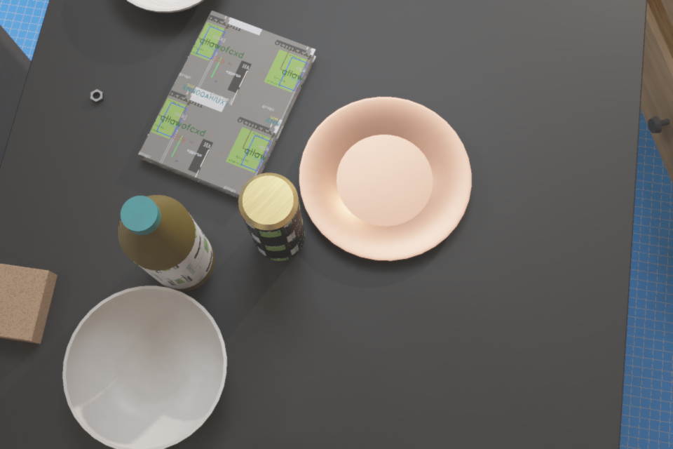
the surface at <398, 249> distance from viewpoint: 767 millimetres
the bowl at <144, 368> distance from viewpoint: 745 millimetres
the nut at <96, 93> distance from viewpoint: 825 millimetres
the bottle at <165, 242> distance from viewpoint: 635 millimetres
